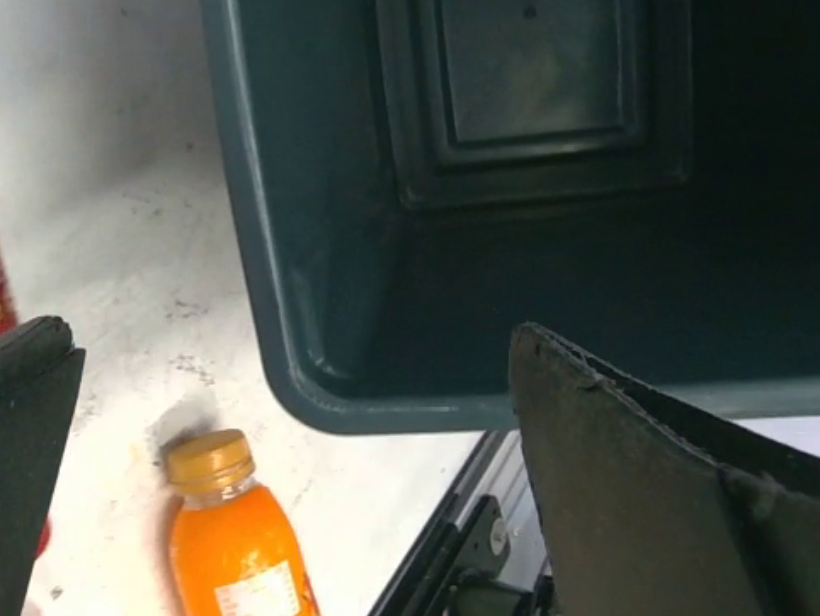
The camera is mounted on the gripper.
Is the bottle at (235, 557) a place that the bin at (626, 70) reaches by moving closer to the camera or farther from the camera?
closer
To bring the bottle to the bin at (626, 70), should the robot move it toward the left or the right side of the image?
right
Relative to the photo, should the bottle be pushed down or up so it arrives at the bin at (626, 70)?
up
